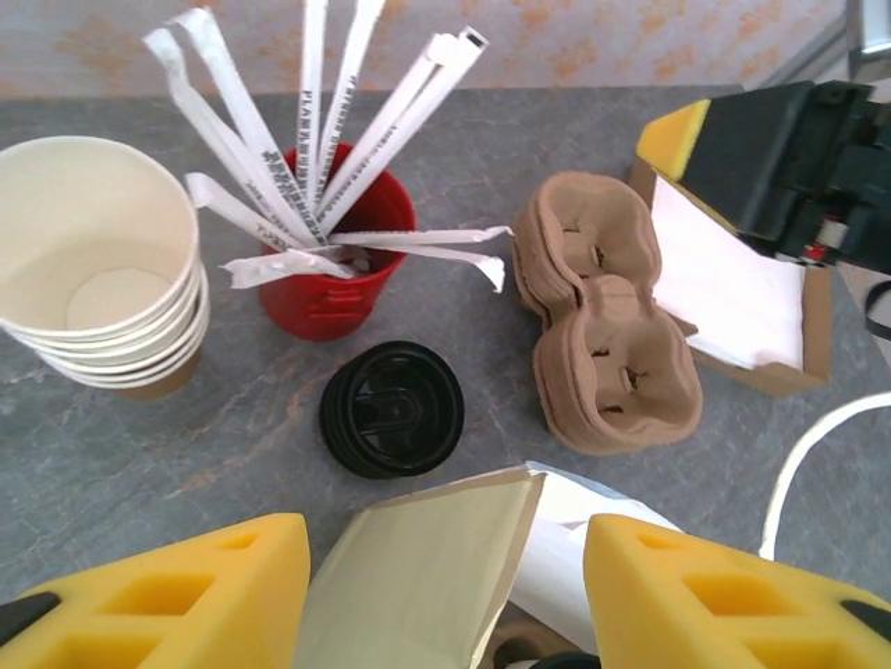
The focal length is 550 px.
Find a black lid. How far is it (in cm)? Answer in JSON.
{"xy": [391, 417], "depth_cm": 37.4}
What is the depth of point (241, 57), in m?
0.45
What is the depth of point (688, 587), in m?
0.07
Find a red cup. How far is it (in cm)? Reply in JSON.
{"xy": [320, 307], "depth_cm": 34.6}
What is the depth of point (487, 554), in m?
0.15
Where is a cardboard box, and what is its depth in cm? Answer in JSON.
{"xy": [777, 379], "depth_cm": 51.5}
